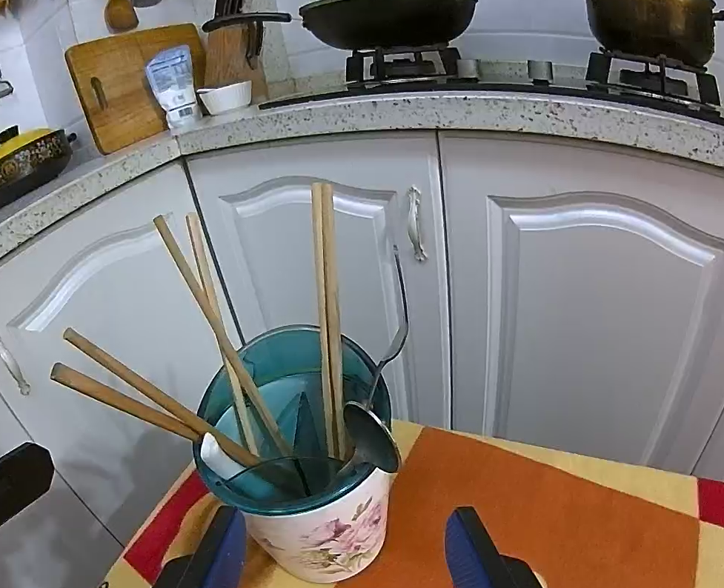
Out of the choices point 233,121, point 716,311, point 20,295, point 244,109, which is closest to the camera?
point 716,311

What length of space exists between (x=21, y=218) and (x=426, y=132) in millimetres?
529

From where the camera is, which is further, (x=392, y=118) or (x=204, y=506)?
(x=392, y=118)

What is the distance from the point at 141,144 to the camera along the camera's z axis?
72.6cm

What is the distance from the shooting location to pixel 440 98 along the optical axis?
1.624 ft

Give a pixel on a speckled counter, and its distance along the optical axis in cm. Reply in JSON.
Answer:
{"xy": [483, 114], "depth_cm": 48.2}

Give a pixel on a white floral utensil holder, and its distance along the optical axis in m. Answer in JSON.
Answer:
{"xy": [327, 529], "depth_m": 0.225}

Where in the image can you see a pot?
(650,10)

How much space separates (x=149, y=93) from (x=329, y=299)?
932 millimetres

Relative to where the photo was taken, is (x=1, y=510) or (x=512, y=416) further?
(x=512, y=416)

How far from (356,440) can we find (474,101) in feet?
1.373

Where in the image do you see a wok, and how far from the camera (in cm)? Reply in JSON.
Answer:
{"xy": [387, 18], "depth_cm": 67.2}

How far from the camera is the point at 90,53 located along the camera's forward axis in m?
0.770

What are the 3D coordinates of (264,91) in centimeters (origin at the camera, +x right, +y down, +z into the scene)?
(-23.0, -52.3, 105.7)

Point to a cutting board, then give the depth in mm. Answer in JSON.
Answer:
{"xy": [120, 84], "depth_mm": 852}

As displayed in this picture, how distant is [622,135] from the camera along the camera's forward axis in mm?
415

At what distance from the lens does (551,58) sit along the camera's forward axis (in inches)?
34.91

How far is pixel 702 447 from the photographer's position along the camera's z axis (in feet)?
1.781

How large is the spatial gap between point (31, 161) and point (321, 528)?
3.034 ft

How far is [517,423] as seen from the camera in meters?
0.715

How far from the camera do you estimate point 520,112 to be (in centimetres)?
46.0

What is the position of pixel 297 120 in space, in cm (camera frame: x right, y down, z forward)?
(-8.3, -24.3, 59.4)
